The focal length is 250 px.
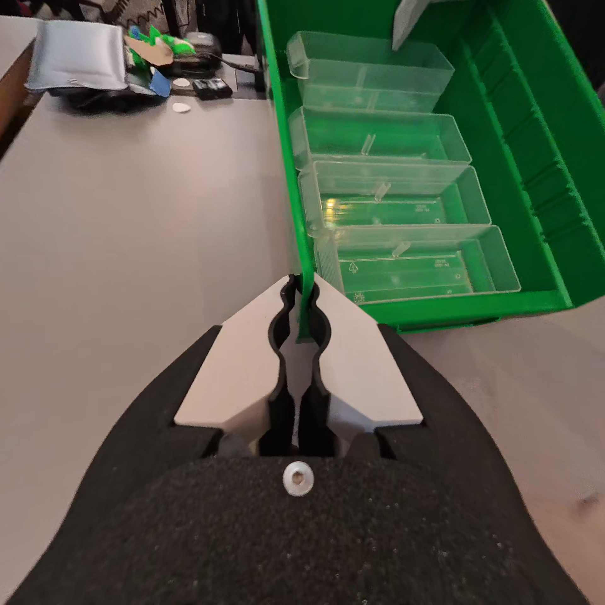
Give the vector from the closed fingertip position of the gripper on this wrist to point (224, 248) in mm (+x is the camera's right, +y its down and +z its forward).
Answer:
(-80, -41, 108)

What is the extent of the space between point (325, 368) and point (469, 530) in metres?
0.045

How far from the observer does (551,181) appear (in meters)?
0.188

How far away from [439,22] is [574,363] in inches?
13.58

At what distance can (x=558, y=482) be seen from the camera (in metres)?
0.187

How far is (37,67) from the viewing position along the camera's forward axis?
328 mm

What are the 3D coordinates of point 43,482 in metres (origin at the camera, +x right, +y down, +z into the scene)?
(-0.158, 0.110, 0.155)

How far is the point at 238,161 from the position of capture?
33.5 cm

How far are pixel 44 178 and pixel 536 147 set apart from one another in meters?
0.472

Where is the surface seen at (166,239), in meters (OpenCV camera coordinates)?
(-0.138, -0.065, 0.258)

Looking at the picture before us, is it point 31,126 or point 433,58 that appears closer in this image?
point 433,58

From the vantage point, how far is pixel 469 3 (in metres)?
0.228

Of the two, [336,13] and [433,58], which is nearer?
[336,13]

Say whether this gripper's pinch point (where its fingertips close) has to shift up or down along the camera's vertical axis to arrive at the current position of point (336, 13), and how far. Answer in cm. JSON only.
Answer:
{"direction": "up", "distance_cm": 24.5}

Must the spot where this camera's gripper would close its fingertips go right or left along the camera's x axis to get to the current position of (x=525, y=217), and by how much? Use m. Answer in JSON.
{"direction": "right", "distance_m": 0.178}

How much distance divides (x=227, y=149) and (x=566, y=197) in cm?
36.0

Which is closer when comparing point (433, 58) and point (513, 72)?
point (513, 72)

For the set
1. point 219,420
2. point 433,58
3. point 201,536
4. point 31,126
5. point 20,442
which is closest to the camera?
point 201,536

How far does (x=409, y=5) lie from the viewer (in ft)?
0.703

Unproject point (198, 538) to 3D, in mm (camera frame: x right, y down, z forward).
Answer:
(-17, 39, 42)

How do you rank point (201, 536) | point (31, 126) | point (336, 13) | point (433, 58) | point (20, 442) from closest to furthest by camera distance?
point (201, 536)
point (20, 442)
point (336, 13)
point (433, 58)
point (31, 126)

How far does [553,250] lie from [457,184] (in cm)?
9.8

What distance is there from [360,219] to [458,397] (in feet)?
0.612

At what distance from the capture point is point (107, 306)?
0.215 metres

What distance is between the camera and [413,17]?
219 millimetres

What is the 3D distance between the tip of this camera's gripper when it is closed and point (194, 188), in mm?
229

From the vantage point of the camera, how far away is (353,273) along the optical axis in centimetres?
21.0
